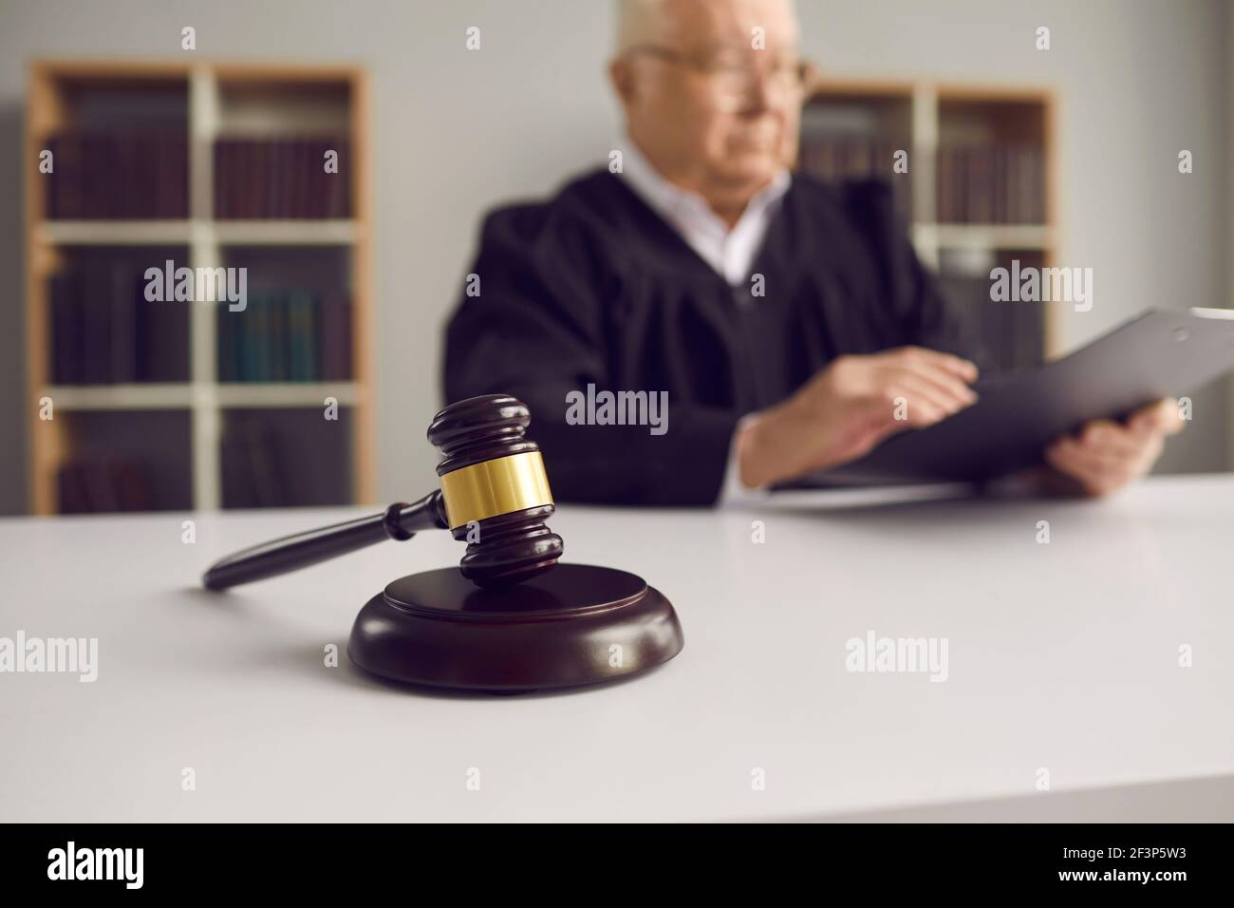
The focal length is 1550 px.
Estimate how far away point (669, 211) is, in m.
1.746
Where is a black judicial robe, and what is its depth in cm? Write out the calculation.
Location: (678, 327)
Edges: (444, 367), (933, 282)
Size in pixels = sqrt((933 - 444)**2 + (367 - 282)**2) = 496 px
Real size ~ 53.7 cm
Depth = focal length * real size / size in pixels = 1550 * 53.7 / 496 = 167.8 cm
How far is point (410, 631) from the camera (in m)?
0.867
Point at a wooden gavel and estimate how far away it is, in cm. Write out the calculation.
Location: (461, 505)
Edges: (202, 582), (543, 473)
Size in pixels = sqrt((543 - 202)**2 + (582 - 473)**2) = 358 px
Real size ~ 20.3 cm
Depth = focal length * real size / size in pixels = 1550 * 20.3 / 358 = 87.9 cm
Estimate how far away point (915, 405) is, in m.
1.175
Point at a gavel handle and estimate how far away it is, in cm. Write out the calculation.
Location: (327, 542)
Edges: (201, 579), (443, 508)
Size in pixels = sqrt((443 - 201)**2 + (579 - 508)**2) = 252 px
Real size ~ 15.4 cm
Depth = focal length * real size / size in pixels = 1550 * 15.4 / 252 = 94.7 cm
